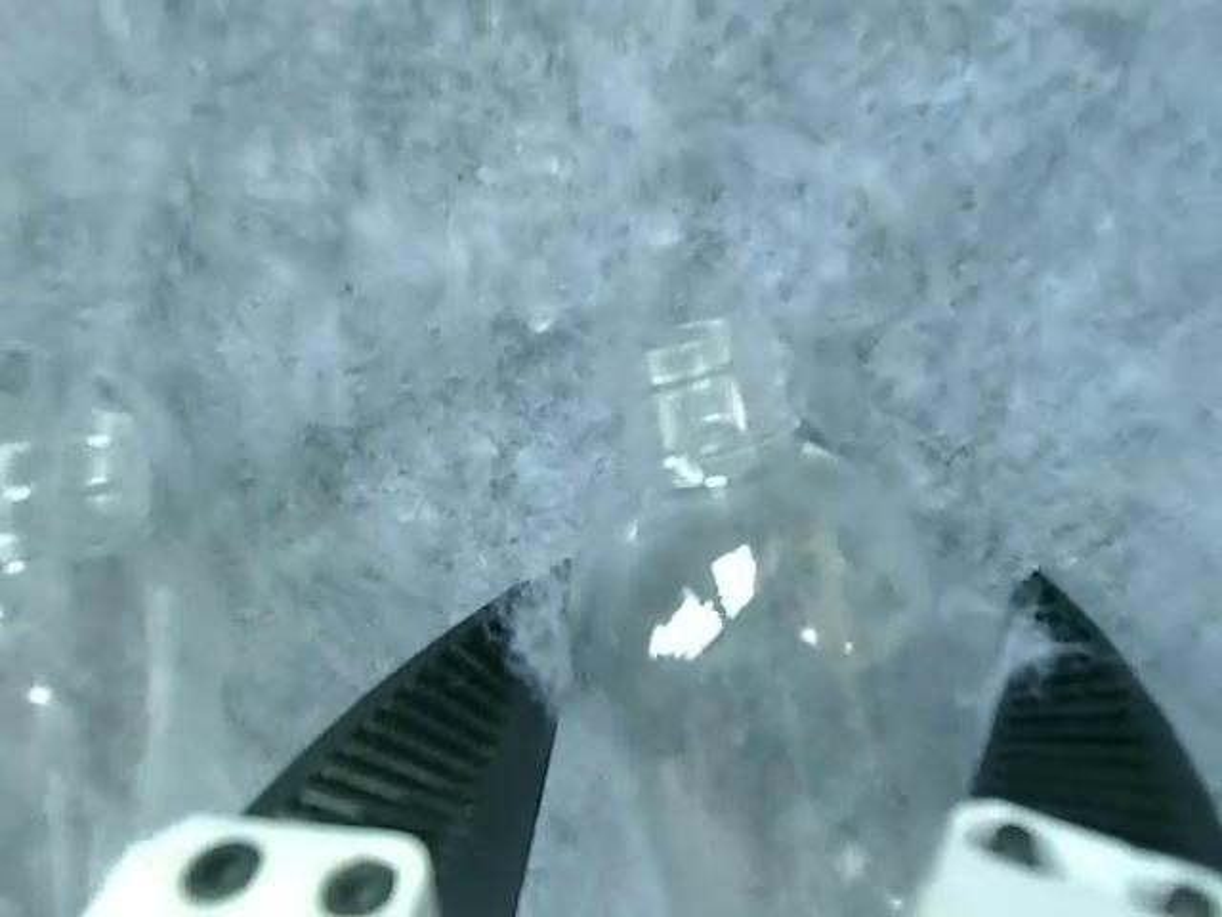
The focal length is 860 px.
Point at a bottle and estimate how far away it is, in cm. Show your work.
Location: (753, 597)
Edges: (575, 636), (931, 604)
Size in the image = sqrt((931 - 575)^2 + (636 - 604)^2) = 357 px
Real size: about 4.7 cm
Depth = focal length * real size / size in the image = 860 * 4.7 / 357 = 11.3 cm
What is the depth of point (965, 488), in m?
0.113
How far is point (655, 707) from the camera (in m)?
0.120
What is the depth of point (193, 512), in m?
0.125
